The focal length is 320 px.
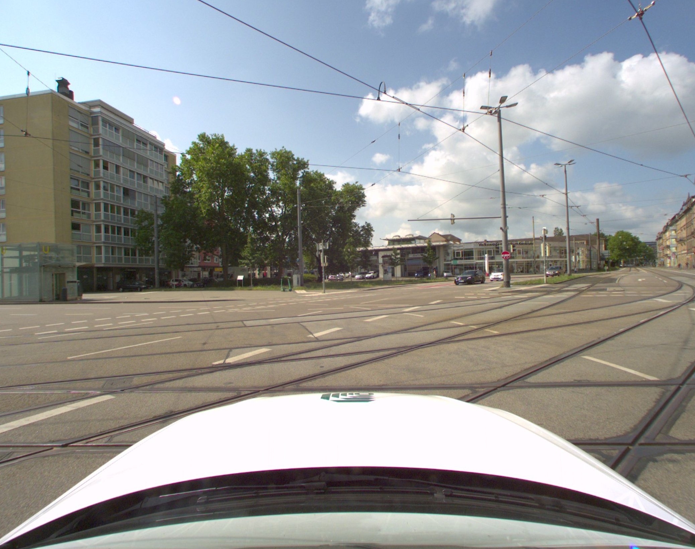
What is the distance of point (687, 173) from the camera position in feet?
50.2

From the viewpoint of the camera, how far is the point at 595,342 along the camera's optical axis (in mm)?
6480

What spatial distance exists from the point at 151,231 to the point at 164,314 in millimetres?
31185

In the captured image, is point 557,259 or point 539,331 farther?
point 557,259

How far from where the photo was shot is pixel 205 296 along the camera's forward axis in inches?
1055

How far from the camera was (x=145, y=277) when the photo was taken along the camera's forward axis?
48.3m

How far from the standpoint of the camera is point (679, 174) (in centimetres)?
1539

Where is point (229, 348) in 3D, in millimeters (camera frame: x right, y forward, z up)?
(-2523, 6891, -1555)

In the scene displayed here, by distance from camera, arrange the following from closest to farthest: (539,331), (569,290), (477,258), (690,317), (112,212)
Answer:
(539,331) < (690,317) < (569,290) < (112,212) < (477,258)

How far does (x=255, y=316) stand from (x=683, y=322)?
1261cm

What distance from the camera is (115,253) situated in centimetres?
4198

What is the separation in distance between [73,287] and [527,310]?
1218 inches

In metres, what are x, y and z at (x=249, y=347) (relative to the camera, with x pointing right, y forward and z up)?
(-2.08, 6.83, -1.52)

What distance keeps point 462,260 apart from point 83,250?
66379mm

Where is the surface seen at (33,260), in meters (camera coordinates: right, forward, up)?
(-22.36, 22.70, 0.98)

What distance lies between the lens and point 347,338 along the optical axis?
7.47 meters

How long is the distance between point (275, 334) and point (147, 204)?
4961 centimetres

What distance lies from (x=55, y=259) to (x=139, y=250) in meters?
23.9

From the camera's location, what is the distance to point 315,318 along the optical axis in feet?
36.2

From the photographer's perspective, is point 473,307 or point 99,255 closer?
point 473,307

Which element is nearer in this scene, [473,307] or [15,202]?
[473,307]

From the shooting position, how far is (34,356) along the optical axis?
679cm

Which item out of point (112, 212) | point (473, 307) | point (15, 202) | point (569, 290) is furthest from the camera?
point (112, 212)
